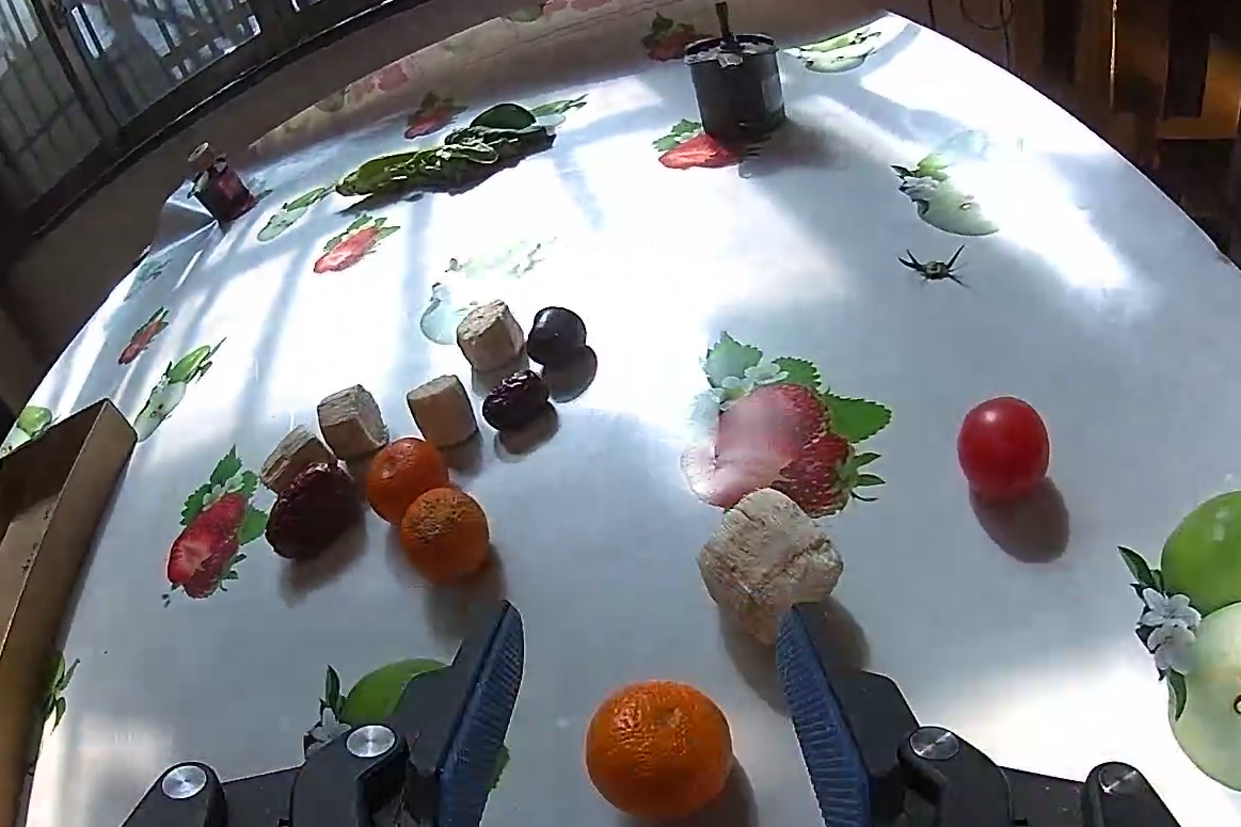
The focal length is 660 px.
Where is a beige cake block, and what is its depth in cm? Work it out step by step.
Position in the image: (765, 562)
Edge pixels: (717, 604), (814, 521)
Apparent size = sqrt((814 - 717)**2 + (604 - 521)**2) = 128 px
Physical size ~ 3.3 cm
Depth = focal length * physical size / apparent size = 660 * 3.3 / 128 = 17.0 cm
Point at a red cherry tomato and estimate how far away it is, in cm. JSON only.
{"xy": [1003, 436], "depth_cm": 17.0}
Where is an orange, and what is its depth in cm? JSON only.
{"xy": [658, 745], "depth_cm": 13.7}
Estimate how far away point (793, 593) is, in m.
0.157
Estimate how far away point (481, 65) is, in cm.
60.1
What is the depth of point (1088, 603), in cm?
15.3
